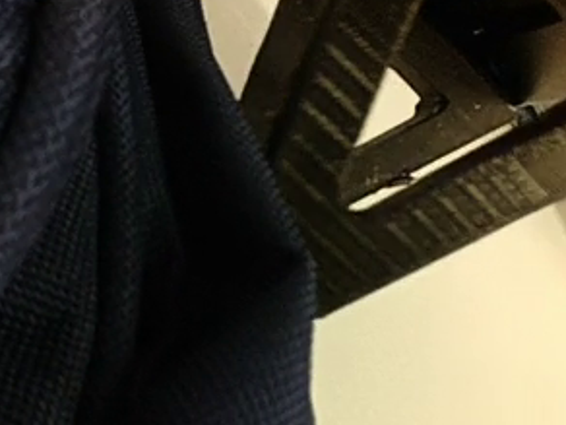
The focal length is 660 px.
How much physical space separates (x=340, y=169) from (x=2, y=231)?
48 mm

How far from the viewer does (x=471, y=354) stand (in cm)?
24.0

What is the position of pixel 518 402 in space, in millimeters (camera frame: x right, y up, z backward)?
(97, -76, -250)

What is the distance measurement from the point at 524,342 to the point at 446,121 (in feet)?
0.50

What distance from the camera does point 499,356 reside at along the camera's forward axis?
250 millimetres

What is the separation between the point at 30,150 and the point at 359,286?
5.2 centimetres

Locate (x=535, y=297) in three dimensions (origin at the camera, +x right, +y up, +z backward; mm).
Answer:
(114, -37, -280)

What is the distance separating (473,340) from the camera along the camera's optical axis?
243 millimetres

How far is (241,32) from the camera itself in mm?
218

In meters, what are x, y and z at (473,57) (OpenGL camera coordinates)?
(0.044, 0.036, -0.144)

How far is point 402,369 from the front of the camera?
8.42 inches

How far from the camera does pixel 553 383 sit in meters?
0.27

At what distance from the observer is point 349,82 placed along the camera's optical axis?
0.279 feet

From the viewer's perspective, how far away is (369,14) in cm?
8.2

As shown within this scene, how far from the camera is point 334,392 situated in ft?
0.63

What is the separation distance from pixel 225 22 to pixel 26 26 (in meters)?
0.16
